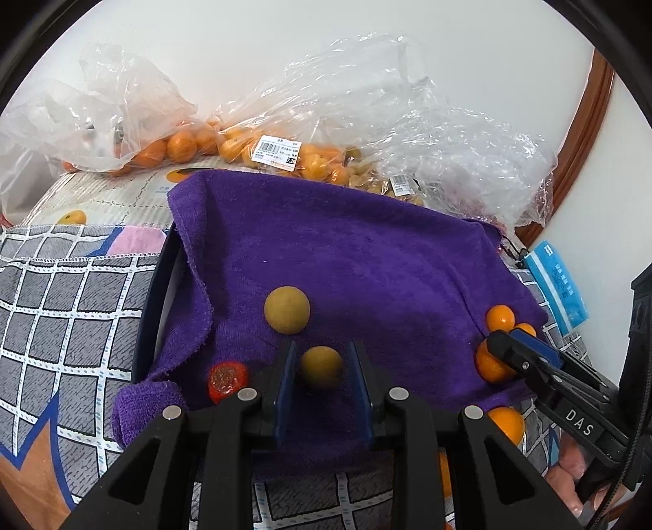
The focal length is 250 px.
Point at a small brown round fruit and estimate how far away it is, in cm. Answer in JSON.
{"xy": [320, 365], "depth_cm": 11.9}
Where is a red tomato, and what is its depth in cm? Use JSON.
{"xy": [229, 376], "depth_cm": 10.0}
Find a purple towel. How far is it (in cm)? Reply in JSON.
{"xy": [399, 277], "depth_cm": 21.2}
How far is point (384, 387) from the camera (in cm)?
8.1
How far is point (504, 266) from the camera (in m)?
0.238
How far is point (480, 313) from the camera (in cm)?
20.8
